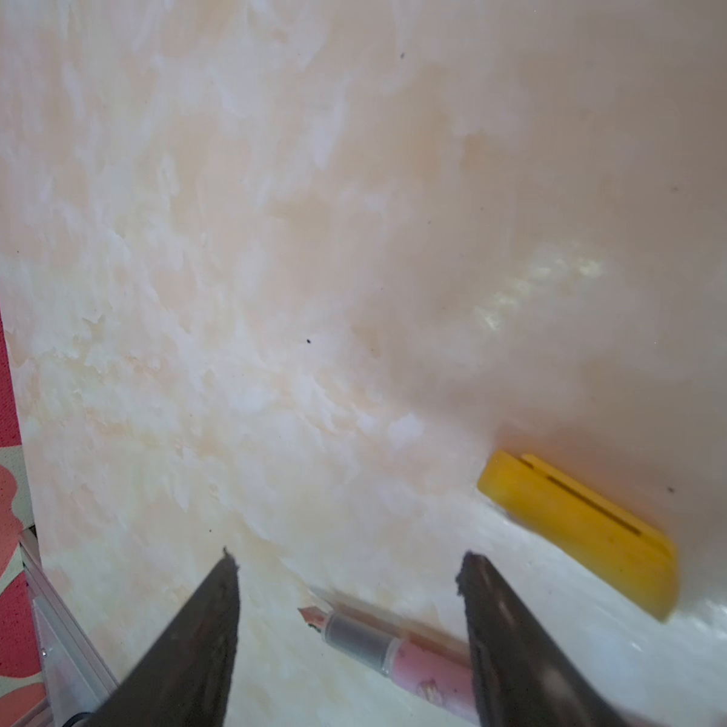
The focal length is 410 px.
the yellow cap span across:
0.6 inches.
